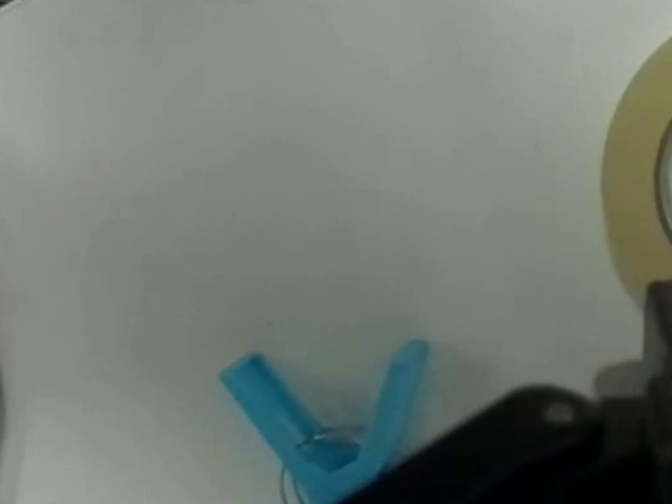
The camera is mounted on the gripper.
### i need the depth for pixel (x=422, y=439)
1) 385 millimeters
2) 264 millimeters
1

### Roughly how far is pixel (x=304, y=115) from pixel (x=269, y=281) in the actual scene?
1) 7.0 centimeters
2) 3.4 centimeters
1

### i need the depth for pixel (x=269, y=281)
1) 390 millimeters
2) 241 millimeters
1

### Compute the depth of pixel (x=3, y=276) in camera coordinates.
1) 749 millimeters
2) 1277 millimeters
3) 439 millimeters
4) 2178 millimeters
3

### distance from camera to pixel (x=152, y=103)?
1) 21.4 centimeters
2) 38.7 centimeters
2

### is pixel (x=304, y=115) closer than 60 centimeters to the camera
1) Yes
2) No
1

